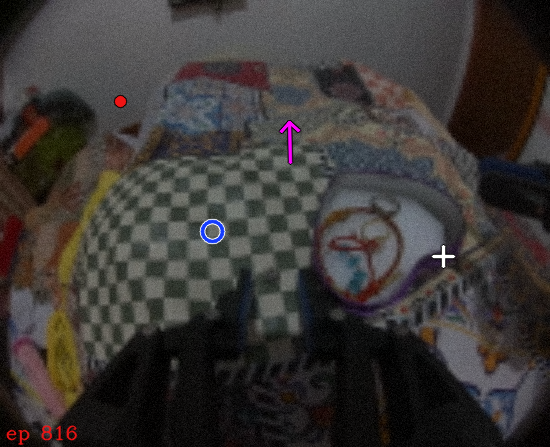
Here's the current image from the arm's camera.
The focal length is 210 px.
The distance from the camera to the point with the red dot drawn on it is 88.3 centimeters.
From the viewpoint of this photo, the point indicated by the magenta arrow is 32.0 centimeters away.
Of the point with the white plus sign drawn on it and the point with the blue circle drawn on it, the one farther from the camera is the point with the blue circle drawn on it.
